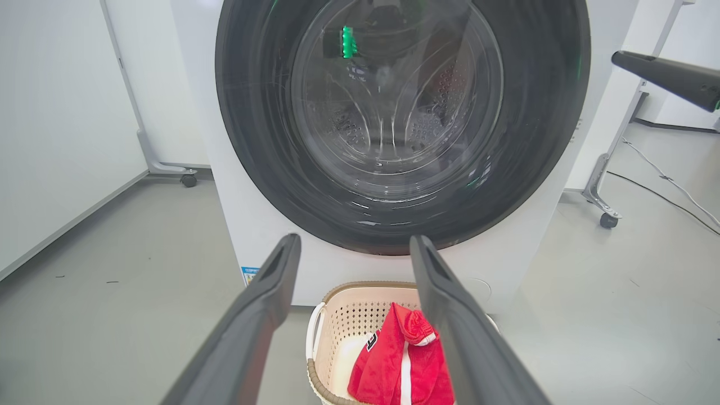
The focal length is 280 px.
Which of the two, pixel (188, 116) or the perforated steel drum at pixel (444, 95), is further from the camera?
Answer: pixel (188, 116)
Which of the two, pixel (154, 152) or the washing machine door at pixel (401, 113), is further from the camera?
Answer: pixel (154, 152)
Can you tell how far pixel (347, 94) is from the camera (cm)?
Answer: 41.0 centimeters
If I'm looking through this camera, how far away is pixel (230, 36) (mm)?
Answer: 324 millimeters
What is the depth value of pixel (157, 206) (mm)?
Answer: 1014 millimeters
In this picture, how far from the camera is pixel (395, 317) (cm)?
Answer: 45.1 centimeters
